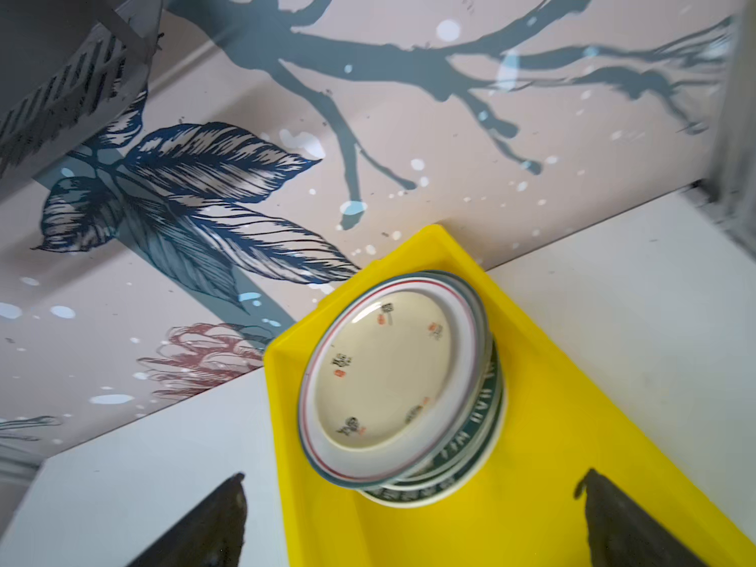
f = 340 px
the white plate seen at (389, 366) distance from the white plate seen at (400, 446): 82 mm
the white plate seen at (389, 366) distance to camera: 334 mm
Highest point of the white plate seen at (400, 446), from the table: 93 mm
